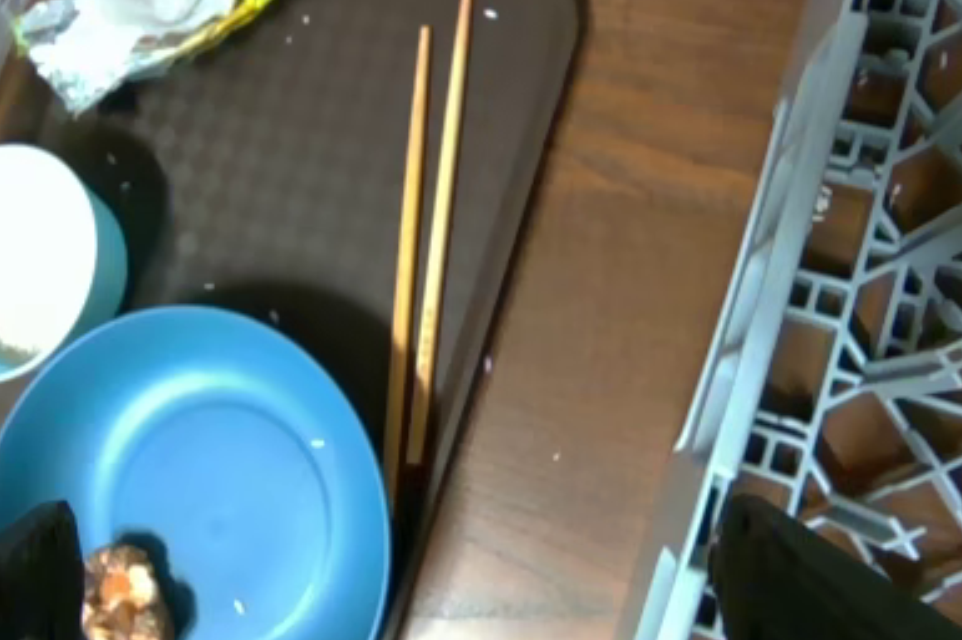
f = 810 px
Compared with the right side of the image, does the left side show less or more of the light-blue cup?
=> more
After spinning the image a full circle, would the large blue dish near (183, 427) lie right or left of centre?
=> left
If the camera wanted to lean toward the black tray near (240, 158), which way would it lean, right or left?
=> left
